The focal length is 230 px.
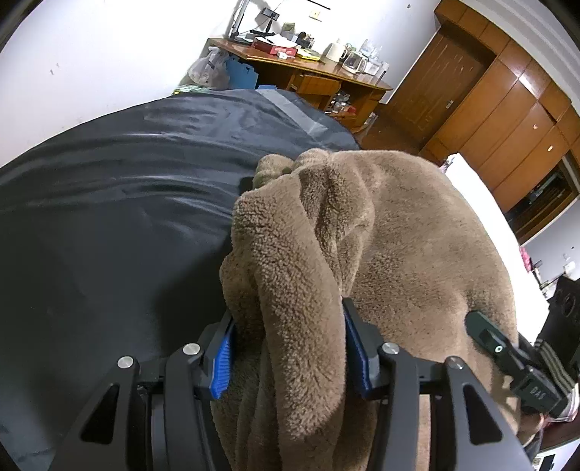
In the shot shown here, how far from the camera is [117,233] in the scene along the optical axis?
148mm

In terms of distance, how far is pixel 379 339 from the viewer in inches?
3.07

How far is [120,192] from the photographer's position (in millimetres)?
165

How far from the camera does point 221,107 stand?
10.91 inches

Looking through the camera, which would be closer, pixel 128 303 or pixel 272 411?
pixel 272 411

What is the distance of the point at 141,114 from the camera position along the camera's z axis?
0.22 meters

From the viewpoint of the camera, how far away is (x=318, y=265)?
0.280 feet

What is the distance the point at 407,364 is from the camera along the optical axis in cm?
6.1

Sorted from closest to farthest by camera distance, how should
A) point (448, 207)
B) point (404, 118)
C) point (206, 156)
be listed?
point (448, 207) < point (206, 156) < point (404, 118)

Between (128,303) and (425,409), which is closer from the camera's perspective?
(425,409)

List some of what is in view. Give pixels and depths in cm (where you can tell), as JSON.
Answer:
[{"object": "black sheet", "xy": [105, 213], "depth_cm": 15.1}, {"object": "wooden wardrobe", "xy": [503, 111]}, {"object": "wooden desk", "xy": [306, 69], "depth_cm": 102.7}, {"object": "brown fleece garment", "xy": [371, 232], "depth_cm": 12.7}]

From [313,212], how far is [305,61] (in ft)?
4.70

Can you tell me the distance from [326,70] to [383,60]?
57.17 inches

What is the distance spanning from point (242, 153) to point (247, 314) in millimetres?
185

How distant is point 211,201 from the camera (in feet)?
0.62

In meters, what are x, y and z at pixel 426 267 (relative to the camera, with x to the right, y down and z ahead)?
(0.079, 0.018, 0.117)

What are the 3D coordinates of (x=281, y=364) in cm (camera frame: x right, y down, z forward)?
(-0.3, 4.3, 6.9)

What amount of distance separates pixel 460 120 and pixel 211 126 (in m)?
2.84
